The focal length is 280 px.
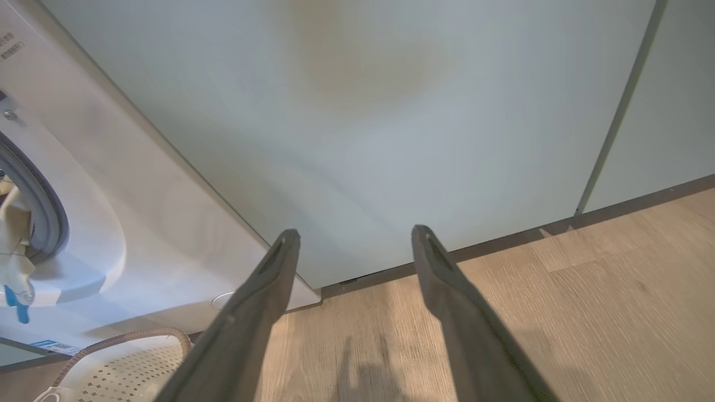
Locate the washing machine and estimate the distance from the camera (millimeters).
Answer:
(140,212), 282 millimeters

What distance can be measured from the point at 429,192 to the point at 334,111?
152 millimetres

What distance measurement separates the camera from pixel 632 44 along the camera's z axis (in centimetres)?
22.0

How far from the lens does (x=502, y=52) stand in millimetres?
214

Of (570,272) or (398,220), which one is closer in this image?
(398,220)

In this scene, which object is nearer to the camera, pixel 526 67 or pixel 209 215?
pixel 526 67

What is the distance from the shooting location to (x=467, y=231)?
0.391 m

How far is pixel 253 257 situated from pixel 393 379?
278 millimetres

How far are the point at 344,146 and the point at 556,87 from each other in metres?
0.201

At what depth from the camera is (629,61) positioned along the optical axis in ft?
0.759

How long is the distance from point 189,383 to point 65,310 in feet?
1.894

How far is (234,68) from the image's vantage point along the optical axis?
196 millimetres

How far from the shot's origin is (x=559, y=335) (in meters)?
0.382

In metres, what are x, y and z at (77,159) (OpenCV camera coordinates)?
(-0.246, -0.038, 0.228)

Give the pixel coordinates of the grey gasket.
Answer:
(51, 218)

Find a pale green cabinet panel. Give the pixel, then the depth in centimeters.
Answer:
(391, 140), 26.0 centimeters

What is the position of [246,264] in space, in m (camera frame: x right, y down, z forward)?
(-0.153, 0.087, 0.376)

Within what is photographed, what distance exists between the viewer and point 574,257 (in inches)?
17.46

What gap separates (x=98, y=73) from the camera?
18.6 centimetres

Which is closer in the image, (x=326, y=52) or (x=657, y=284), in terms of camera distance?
(x=326, y=52)
